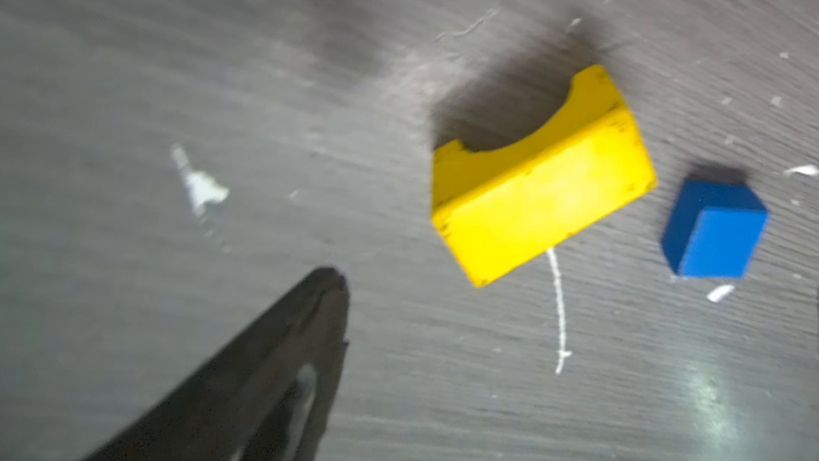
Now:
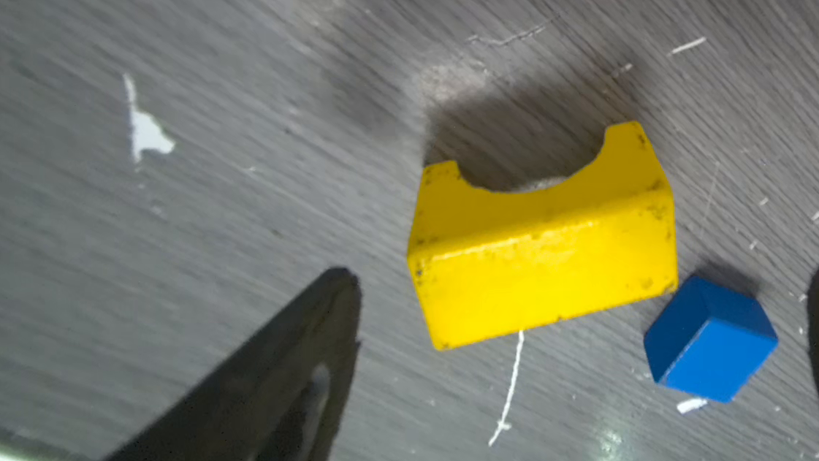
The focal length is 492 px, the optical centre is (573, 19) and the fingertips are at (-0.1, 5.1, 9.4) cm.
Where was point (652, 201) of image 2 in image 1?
[614, 118]
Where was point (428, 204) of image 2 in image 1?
[439, 178]
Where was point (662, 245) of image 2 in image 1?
[633, 151]
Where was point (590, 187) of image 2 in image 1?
[564, 123]
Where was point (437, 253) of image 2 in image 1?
[453, 209]
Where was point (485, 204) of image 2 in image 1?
[482, 162]
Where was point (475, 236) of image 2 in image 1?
[479, 188]
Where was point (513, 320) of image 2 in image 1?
[531, 246]
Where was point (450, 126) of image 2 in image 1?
[445, 113]
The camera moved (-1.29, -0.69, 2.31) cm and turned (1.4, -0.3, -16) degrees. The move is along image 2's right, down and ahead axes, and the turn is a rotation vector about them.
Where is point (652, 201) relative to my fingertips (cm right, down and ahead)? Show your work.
Same point in image 1: (614, 118)
Lens distortion: small
Without the rotation = (614, 118) rotated by (-1.4, 0.3, 16) degrees = (586, 138)
Parallax in x = 586 - 652 = -66 px
Pixels from centre = 586 - 573 = 13 px
Depth = (focal length * move right - pixels from centre * move ahead) / parallax = (492 * (-1.29) - 13 * 2.31) / (-66) = (-634.68 - 30.03) / (-66) = -664.71 / (-66) = 10.1 cm
Right of the camera ≈ 1.6 cm
Down from the camera ≈ 3.5 cm
From the fingertips = (right, down, depth) - fingertips = (1.6, 3.5, 10.1) - (-0.1, 5.1, 9.4) = (1.7, -1.6, 0.7) cm
If I closed now, would that point be between the fingertips? maybe
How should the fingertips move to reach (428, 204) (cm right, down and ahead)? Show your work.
Same point in image 1: (439, 178)
Lens distortion: small
Without the rotation = (439, 178) rotated by (-1.4, 0.3, 16) degrees = (400, 148)
Parallax in y = 148 - 204 = -56 px
Pixels from centre = 148 - 19 = 129 px
Depth = (focal length * move down - pixels from centre * move ahead) / parallax = (492 * (-0.69) - 129 * 2.31) / (-56) = (-339.48 - 297.99) / (-56) = -637.47 / (-56) = 11.4 cm
Right of the camera ≈ -3.4 cm
Down from the camera ≈ 4.0 cm
From the fingertips = (right, down, depth) - fingertips = (-3.4, 4.0, 11.4) - (-0.1, 5.1, 9.4) = (-3.3, -1.1, 2.0) cm
If I closed now, would that point be between the fingertips? no
